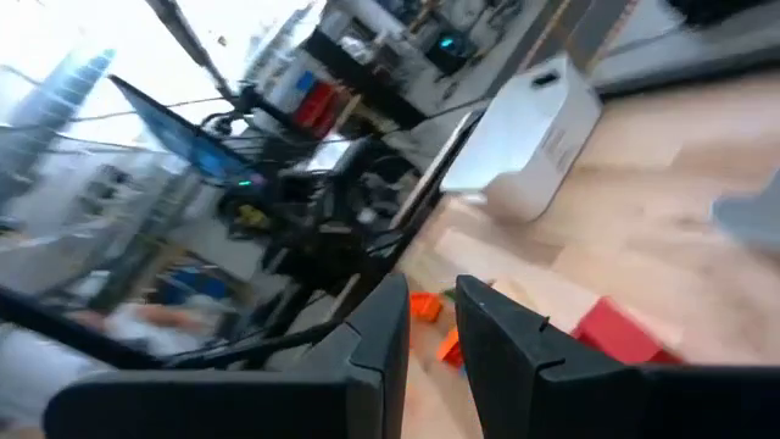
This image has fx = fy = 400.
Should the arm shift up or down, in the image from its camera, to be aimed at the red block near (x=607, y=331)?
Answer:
down
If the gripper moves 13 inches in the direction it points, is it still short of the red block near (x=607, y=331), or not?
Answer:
no
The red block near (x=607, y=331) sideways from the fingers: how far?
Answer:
5.5 inches to the right
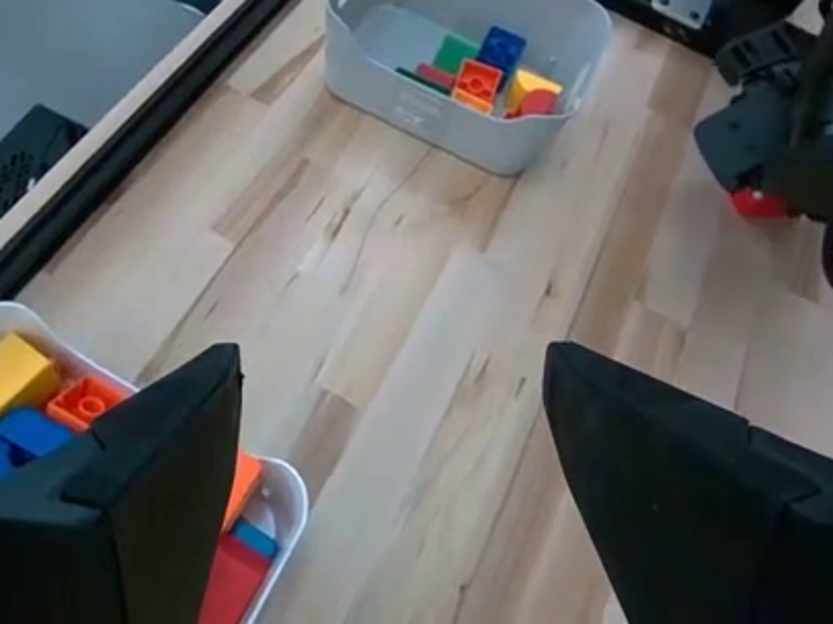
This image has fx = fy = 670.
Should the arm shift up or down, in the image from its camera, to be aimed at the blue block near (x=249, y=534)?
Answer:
down
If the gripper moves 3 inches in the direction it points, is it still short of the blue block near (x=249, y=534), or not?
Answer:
yes
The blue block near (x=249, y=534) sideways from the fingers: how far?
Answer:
2.0 inches to the left
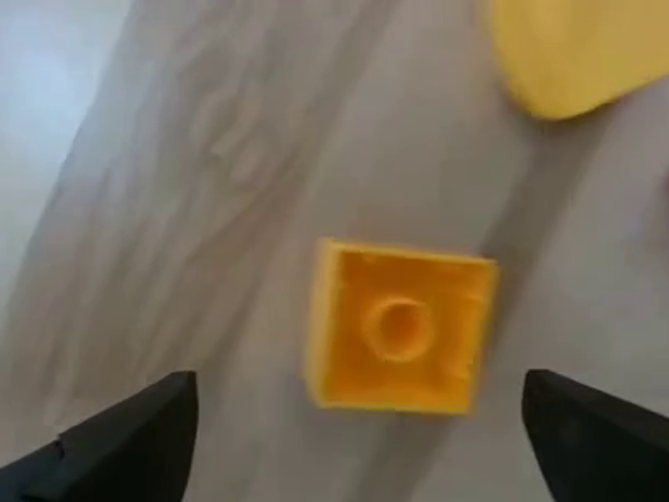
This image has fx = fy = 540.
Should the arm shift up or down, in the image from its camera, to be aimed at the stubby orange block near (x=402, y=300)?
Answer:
up
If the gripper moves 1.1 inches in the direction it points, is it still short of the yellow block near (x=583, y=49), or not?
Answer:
no
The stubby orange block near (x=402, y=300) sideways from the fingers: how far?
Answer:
0.3 inches to the right
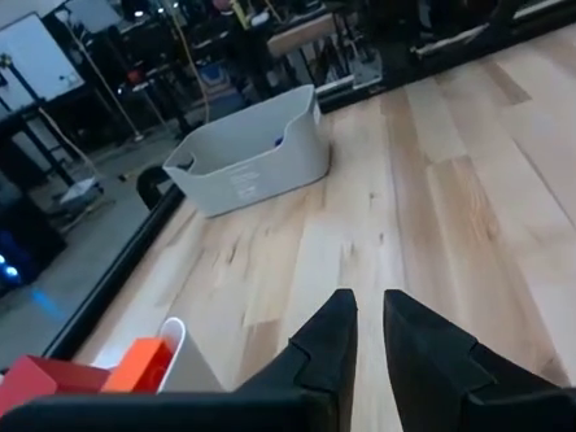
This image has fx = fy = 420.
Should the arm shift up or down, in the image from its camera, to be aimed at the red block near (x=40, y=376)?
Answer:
down
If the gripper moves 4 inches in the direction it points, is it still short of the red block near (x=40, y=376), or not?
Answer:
no
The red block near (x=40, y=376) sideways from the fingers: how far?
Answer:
5.6 inches to the left
